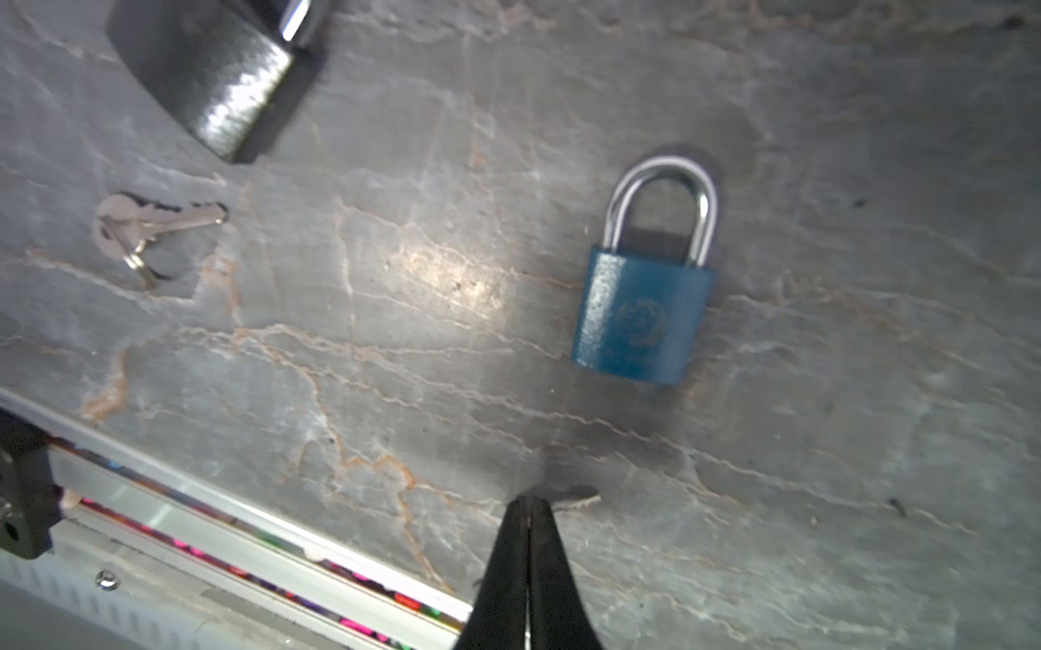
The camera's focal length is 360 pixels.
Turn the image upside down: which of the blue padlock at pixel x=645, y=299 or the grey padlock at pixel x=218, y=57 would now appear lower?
the grey padlock

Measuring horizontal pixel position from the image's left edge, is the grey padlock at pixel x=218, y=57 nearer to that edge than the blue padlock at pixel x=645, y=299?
yes

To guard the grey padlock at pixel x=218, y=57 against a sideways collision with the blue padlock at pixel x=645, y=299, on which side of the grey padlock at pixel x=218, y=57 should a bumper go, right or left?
right

